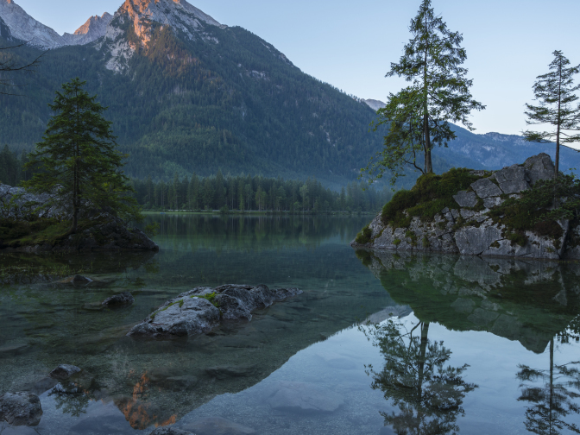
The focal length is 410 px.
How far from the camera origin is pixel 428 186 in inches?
1326

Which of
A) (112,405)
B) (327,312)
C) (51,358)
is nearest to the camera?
(112,405)

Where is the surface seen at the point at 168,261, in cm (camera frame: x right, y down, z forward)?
(-699, 257, 2284)

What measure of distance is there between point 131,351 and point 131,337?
1.02 m

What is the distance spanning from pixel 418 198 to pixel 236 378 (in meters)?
29.5

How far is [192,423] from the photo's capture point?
213 inches

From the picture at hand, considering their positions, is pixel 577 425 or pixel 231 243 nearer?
pixel 577 425

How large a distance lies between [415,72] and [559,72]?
9.82 metres

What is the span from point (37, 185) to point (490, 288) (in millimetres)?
26387

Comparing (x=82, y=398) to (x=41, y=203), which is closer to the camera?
(x=82, y=398)

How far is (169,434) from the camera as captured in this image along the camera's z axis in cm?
465

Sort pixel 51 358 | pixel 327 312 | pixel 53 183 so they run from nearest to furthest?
pixel 51 358 → pixel 327 312 → pixel 53 183

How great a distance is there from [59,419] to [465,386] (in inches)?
248

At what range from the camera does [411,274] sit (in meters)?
20.5

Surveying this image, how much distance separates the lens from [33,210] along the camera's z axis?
2932cm

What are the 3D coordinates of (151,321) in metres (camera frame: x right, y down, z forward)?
(-3.46, 2.59, 9.85)

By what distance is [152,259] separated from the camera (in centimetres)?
2375

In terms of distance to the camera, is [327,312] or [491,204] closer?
[327,312]

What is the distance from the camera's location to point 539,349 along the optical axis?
30.2 feet

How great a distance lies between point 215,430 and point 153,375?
2321 mm

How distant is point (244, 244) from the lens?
35.4 meters

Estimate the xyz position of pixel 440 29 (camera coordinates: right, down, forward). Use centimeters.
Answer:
(1197, -1513, 3489)

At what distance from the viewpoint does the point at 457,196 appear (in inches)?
1250
